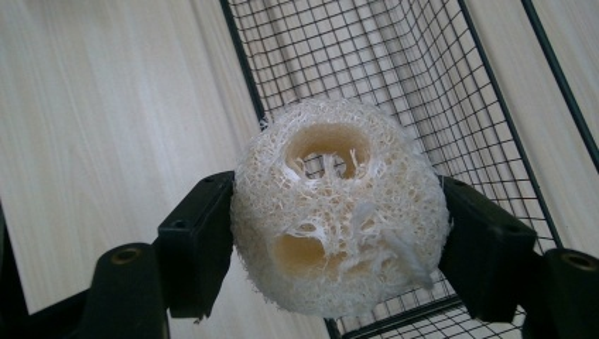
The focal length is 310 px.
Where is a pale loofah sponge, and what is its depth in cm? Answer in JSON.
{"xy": [339, 235], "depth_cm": 6.9}
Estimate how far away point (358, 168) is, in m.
0.072
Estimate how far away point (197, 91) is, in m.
0.272
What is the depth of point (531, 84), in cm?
26.4
